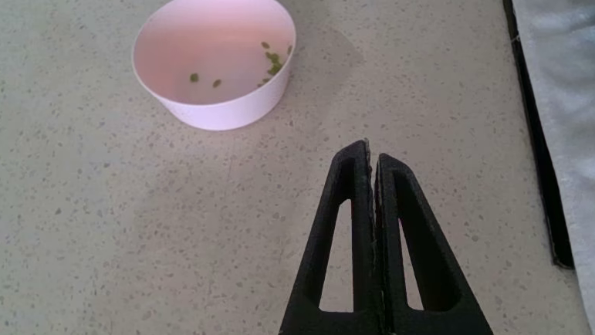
Does the point at (458, 6) appear deeper in the image than the point at (87, 297)?
=> Yes
Compare the point at (583, 31) with the point at (234, 289): which one is closer to the camera?
=> The point at (234, 289)
What's the depth to the point at (18, 302), in cm? Roughly is fine.
=> 32 cm
What's the depth to the point at (302, 199), in cm? Roughly is fine.
=> 34 cm
Depth to the point at (130, 184), please. Report lengths in cm. Roughly is fine.
=> 36 cm
What's the distance between the point at (87, 297) and the point at (234, 289), in cm? Roughly is fine.
=> 9 cm
